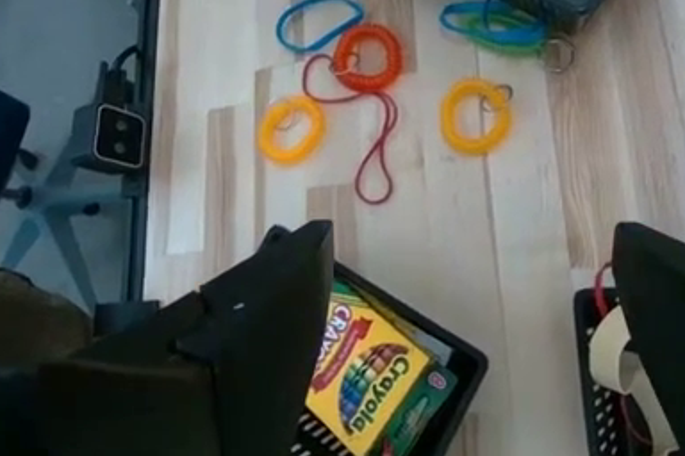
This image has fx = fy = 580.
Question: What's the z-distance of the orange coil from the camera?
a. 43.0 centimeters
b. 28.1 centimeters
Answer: a.

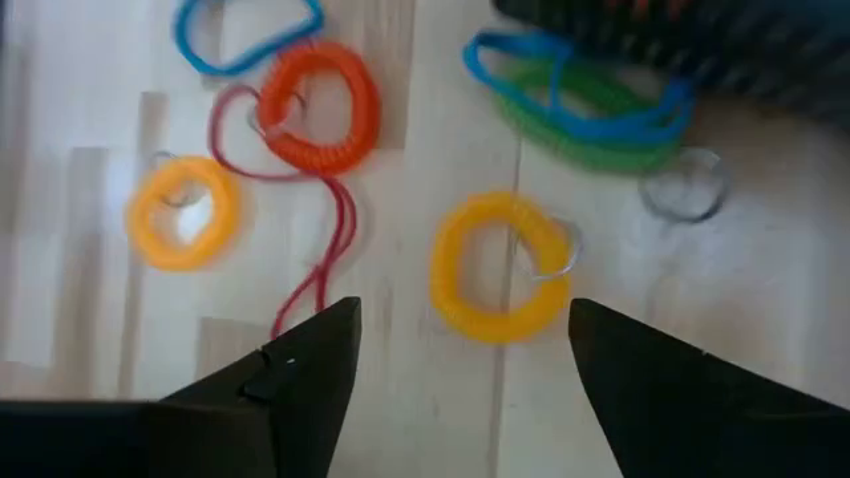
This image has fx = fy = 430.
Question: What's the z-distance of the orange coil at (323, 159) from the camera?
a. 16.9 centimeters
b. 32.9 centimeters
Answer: a.

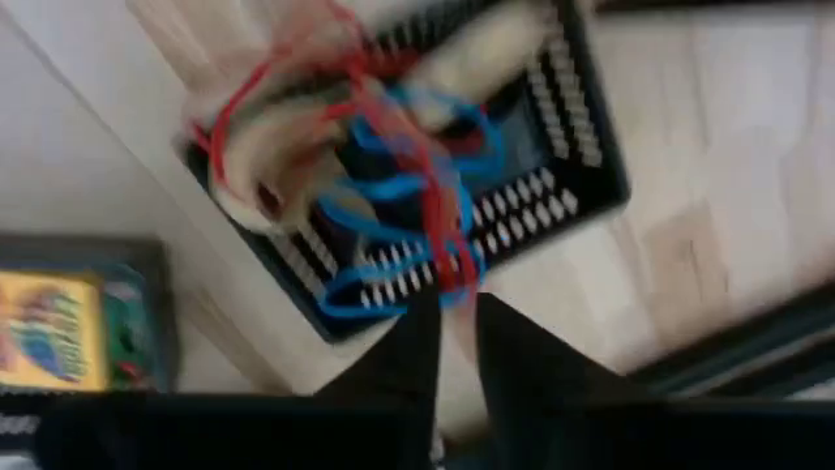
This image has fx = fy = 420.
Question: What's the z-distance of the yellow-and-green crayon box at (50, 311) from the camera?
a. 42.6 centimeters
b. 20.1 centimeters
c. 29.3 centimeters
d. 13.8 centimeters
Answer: b.

